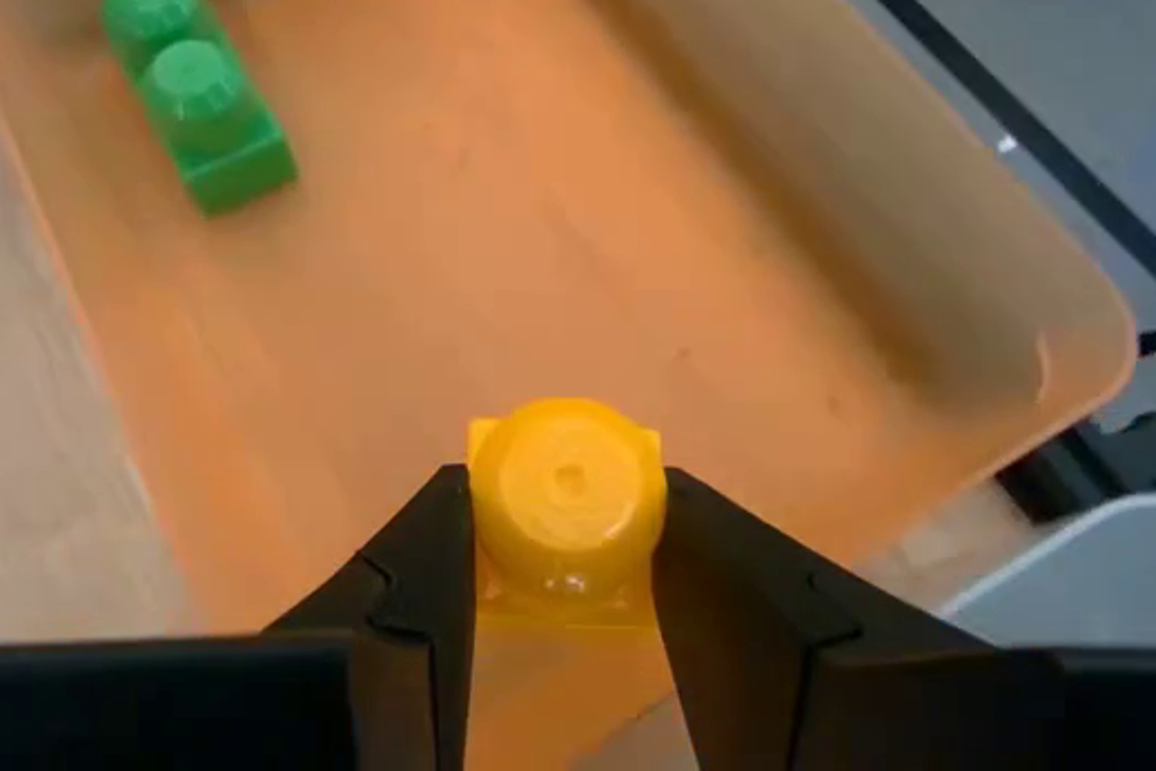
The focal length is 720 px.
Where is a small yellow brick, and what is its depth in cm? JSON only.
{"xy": [562, 500], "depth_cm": 8.9}
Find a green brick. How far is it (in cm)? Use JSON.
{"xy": [199, 90], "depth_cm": 18.6}
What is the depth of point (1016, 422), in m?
0.164
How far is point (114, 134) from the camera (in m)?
0.225
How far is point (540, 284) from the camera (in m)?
0.212
